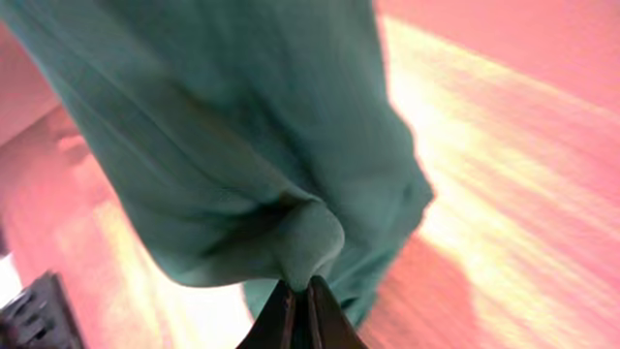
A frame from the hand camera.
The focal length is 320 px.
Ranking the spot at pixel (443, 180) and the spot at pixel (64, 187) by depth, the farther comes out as the spot at pixel (64, 187).
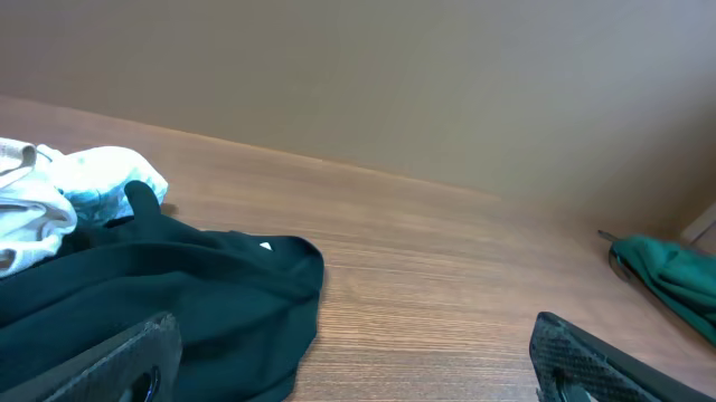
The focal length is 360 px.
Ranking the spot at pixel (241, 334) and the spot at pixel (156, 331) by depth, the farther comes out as the spot at pixel (241, 334).
